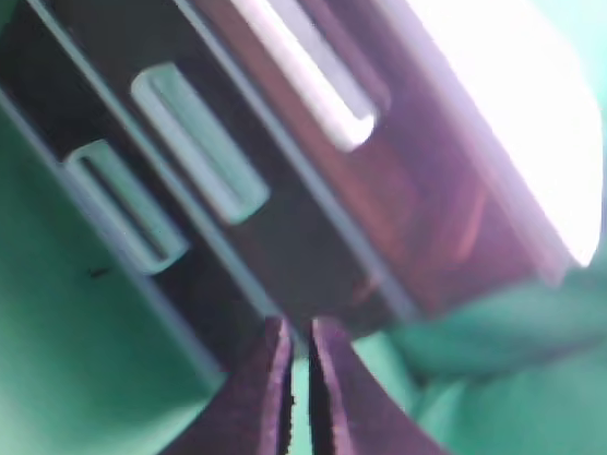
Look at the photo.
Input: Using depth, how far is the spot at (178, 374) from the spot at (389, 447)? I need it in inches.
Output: 15.4
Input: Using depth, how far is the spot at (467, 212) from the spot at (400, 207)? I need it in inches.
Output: 1.3
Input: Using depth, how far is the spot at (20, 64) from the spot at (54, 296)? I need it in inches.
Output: 6.3
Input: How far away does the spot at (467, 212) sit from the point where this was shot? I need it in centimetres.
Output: 27.0
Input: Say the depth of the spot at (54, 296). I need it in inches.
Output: 15.1
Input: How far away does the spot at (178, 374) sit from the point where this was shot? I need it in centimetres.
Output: 43.7
